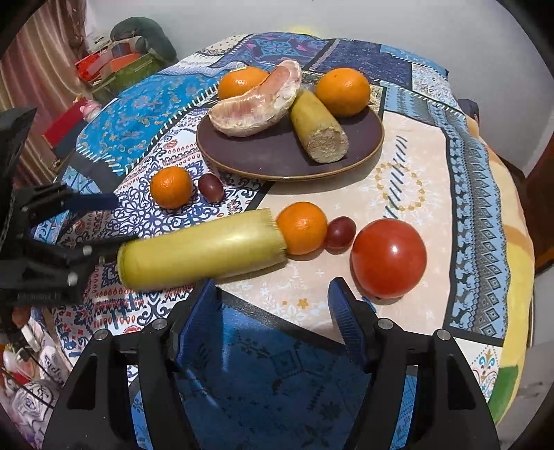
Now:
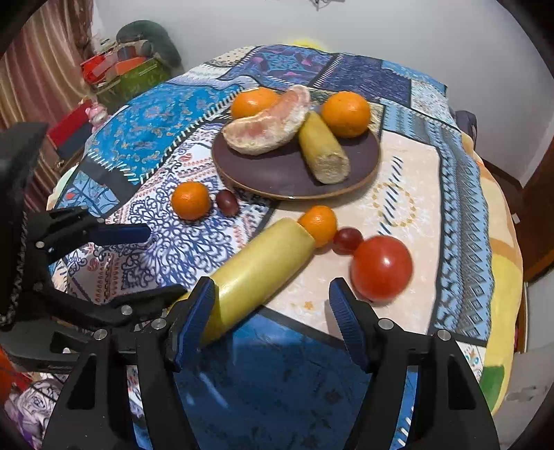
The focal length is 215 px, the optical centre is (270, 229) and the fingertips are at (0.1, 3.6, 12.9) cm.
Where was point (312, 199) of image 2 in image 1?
[307, 179]
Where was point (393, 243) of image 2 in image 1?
[402, 229]
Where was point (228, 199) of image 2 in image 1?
[212, 184]
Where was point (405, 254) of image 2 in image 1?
[416, 241]
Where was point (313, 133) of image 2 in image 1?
[306, 108]
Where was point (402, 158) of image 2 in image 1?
[407, 137]
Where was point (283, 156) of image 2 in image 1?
[274, 136]
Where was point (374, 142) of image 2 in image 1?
[375, 119]
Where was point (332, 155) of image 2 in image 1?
[328, 129]
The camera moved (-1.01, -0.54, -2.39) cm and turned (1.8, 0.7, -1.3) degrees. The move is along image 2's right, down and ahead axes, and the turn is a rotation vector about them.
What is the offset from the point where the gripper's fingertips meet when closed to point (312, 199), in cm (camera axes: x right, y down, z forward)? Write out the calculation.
Same point in image 1: (307, 179)
Lens distortion: small
Corrected for the turn = (307, 179) rotated by (-1.8, -0.7, 1.3) degrees = (305, 187)
Disparity in y = 187 - 199 = -12 px
Pixels from centre = 187 - 229 = -42 px
Depth = (focal length * move down - pixels from centre * move ahead) / disparity = (215 * (-0.54) - (-42) * (-2.39)) / (-12) = (-116.1 - 100.38) / (-12) = -216.48 / (-12) = 18.0 cm
Right of the camera = (x - centre x) * depth / focal length = (312 - 270) * 18.0 / 215 = 3.5 cm
Down from the camera = (y - centre y) * depth / focal length = (199 - 229) * 18.0 / 215 = -2.5 cm
From the fingertips = (right, down, depth) - fingertips = (3.5, -2.5, 18.0) - (0.1, 3.6, 12.9) = (3.4, -6.1, 5.1) cm
Between the fingers? no
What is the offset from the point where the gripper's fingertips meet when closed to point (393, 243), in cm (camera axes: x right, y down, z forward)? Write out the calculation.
Same point in image 1: (402, 229)
Lens distortion: too large to triangulate
Estimated depth: about 13.2 cm
Right of the camera: about 8.5 cm
Down from the camera: about 1.0 cm
From the fingertips = (right, down, depth) - fingertips = (8.5, 1.0, 13.2) - (0.1, 3.6, 12.9) = (8.4, -2.6, 0.3) cm
Between the fingers? no
